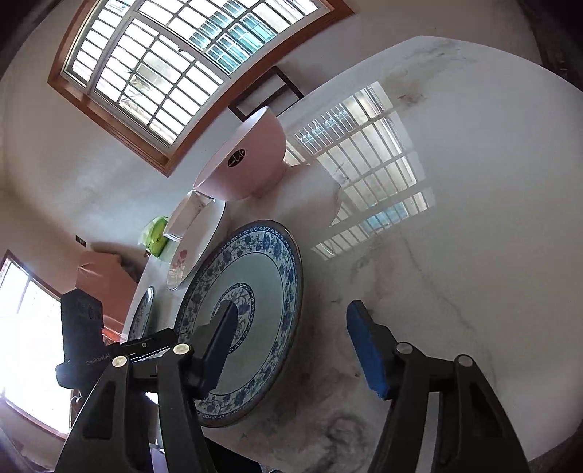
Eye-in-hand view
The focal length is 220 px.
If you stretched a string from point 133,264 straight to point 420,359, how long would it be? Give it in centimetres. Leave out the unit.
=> 289.5
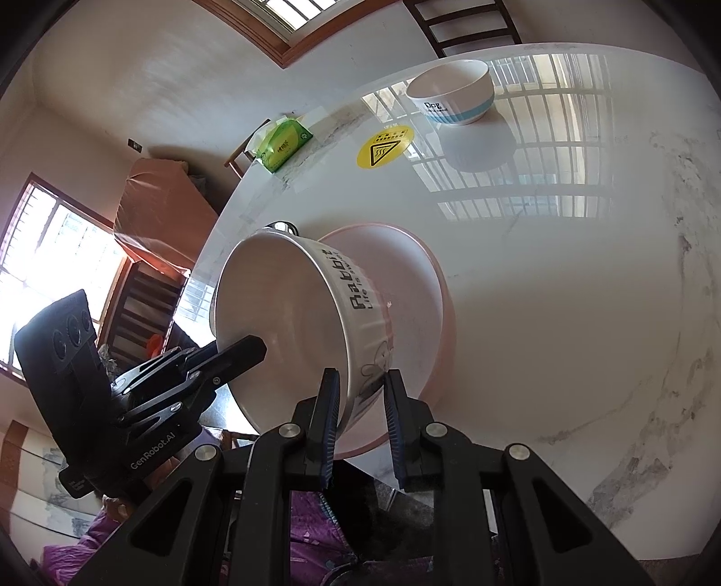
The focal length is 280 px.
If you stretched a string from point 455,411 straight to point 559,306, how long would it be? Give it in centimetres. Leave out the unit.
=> 10.4
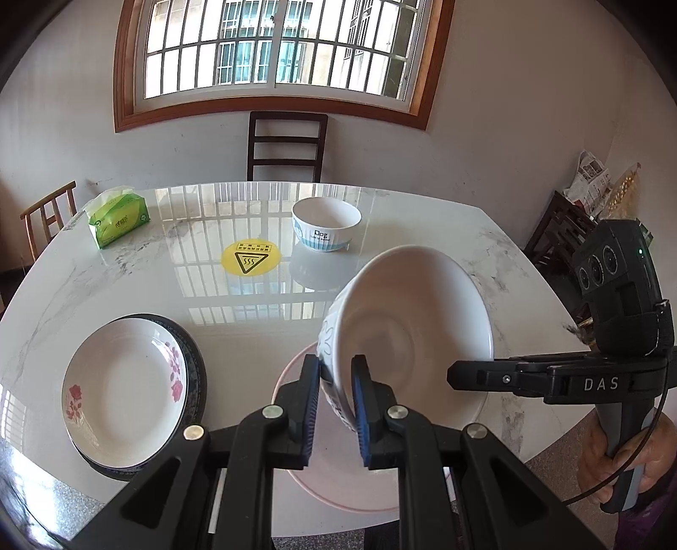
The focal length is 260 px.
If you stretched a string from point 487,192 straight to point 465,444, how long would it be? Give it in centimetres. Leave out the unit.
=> 181.4
